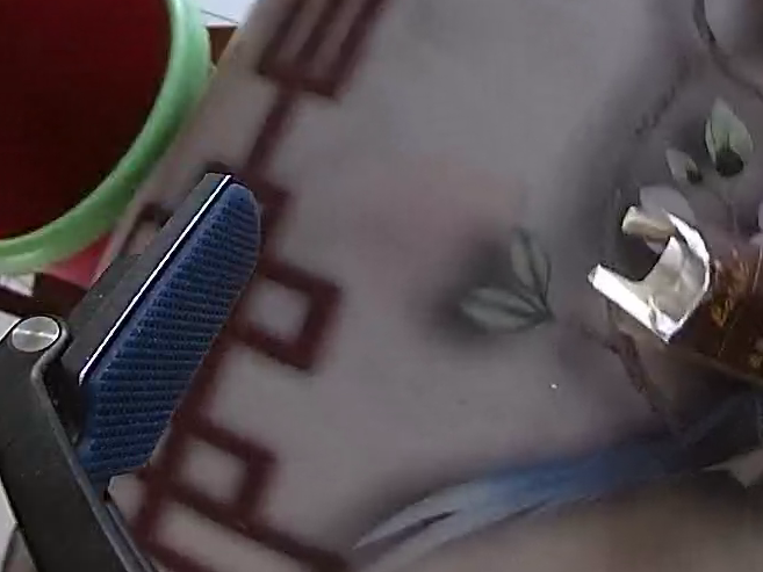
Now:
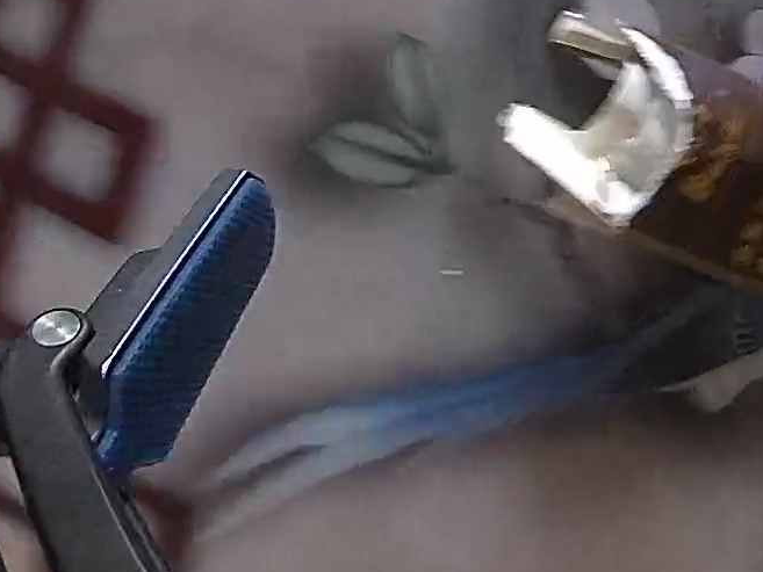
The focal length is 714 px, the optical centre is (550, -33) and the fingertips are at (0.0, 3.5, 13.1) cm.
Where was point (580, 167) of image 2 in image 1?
[638, 306]
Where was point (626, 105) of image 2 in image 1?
[669, 265]
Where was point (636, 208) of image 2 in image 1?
[676, 329]
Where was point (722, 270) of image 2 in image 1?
[742, 372]
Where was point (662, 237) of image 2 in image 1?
[695, 348]
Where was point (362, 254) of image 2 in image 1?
[489, 376]
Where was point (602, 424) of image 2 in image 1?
[662, 495]
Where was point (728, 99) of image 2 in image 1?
[738, 255]
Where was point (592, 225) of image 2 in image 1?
[648, 342]
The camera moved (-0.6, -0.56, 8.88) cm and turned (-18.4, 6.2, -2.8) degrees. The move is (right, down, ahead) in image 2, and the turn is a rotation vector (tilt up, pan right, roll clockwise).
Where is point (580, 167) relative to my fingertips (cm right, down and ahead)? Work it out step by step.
Match in image 1: (638, 306)
Lens distortion: too large to triangulate
Depth ≈ 15.3 cm
Right of the camera = (x - centre x) * depth / focal length = (580 - 550) * 15.3 / 714 = 0.6 cm
Down from the camera = (y - centre y) * depth / focal length = (167 - (-33)) * 15.3 / 714 = 4.3 cm
From the fingertips = (right, down, depth) - fingertips = (0.6, 4.3, 15.3) - (0.0, 3.5, 13.1) = (0.6, 0.8, 2.2) cm
Between the fingers? no
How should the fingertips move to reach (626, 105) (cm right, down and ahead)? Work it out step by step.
Match in image 1: (669, 265)
Lens distortion: too large to triangulate
Depth ≈ 15.7 cm
Right of the camera = (x - centre x) * depth / focal length = (626 - 550) * 15.7 / 714 = 1.7 cm
Down from the camera = (y - centre y) * depth / focal length = (105 - (-33)) * 15.7 / 714 = 3.0 cm
From the fingertips = (right, down, depth) - fingertips = (1.7, 3.0, 15.7) - (0.0, 3.5, 13.1) = (1.7, -0.5, 2.6) cm
Between the fingers? no
